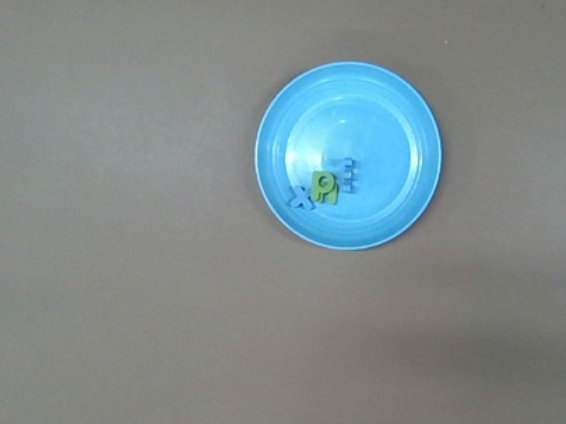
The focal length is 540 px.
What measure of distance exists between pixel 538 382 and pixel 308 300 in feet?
0.933

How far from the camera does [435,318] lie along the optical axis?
60.0cm

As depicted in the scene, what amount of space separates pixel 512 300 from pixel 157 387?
1.394 feet

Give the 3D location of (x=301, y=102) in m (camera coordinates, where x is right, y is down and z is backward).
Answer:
(0.021, -0.117, -0.598)

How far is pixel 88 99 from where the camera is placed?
2.083 ft

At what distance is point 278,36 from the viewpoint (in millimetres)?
611

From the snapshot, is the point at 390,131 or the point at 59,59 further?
the point at 59,59

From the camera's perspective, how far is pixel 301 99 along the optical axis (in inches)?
23.51

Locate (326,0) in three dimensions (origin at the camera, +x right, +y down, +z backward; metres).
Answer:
(0.048, -0.228, -0.605)

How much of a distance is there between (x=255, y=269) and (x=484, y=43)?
1.162 ft

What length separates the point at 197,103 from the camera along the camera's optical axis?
2.042 feet

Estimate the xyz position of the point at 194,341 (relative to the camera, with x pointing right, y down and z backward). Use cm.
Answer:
(-10.2, 15.1, -63.0)

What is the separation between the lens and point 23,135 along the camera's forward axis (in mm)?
644

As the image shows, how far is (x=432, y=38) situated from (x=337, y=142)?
15.3 cm

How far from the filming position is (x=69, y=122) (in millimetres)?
638

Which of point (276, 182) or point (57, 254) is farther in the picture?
point (57, 254)

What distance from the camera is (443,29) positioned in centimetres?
59.3

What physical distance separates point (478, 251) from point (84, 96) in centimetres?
47.4

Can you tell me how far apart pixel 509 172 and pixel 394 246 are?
5.93 inches

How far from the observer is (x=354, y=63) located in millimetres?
582

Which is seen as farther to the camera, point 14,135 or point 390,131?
point 14,135
